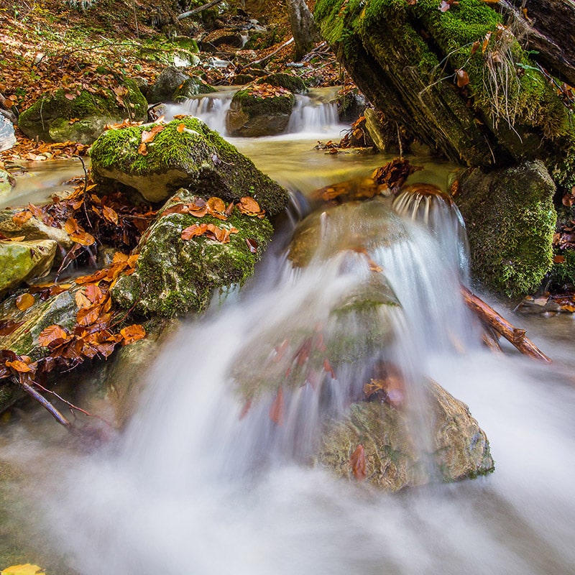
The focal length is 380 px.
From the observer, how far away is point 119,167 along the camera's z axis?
12.3ft

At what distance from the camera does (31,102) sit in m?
8.41

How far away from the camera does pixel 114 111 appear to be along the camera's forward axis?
8.28 metres

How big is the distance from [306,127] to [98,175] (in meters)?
6.37

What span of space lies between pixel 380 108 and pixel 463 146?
4.51ft

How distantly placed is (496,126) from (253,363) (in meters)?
3.03

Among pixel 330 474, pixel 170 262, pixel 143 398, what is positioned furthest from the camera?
pixel 170 262

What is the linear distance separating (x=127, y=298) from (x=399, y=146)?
4191 mm

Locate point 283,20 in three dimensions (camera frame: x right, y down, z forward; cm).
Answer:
(-21, -1405, 1977)

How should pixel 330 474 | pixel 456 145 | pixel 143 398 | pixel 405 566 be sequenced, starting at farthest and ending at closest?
pixel 456 145
pixel 143 398
pixel 330 474
pixel 405 566

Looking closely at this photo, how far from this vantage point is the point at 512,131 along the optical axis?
3457mm

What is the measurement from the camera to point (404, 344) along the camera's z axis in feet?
9.18

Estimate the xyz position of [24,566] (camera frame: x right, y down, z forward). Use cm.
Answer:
(-124, 131, 176)

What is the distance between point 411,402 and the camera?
2.38 metres

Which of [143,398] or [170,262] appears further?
[170,262]

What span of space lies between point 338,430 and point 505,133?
3.09m

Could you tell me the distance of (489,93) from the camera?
325 centimetres

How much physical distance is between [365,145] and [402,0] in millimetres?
3008

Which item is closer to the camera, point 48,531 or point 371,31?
point 48,531

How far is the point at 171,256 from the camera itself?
10.8ft

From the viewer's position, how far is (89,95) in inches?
320

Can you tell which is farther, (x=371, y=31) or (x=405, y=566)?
(x=371, y=31)

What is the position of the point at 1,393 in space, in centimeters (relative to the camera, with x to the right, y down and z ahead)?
(-205, 76, 269)
